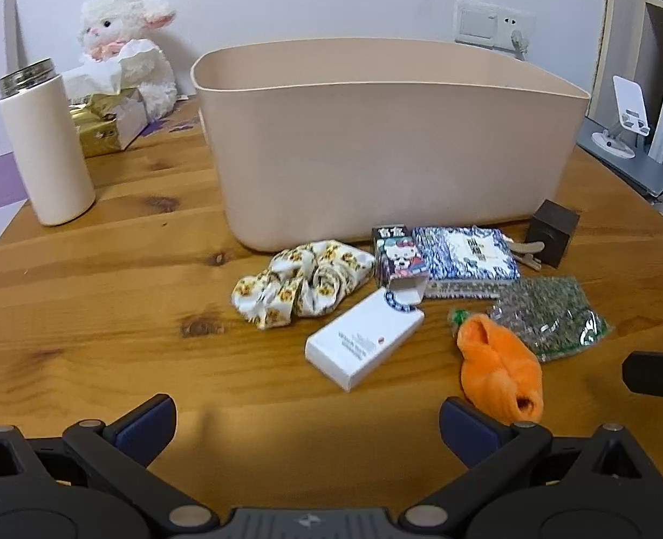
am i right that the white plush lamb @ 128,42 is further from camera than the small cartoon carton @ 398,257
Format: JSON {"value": true}
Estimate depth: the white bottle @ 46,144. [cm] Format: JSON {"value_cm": 27.3}
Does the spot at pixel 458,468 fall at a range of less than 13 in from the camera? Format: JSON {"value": true}
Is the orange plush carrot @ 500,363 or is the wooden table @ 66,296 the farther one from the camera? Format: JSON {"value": "wooden table"}
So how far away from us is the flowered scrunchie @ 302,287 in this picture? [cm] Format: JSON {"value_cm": 22.0}
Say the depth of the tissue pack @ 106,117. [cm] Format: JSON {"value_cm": 42.6}
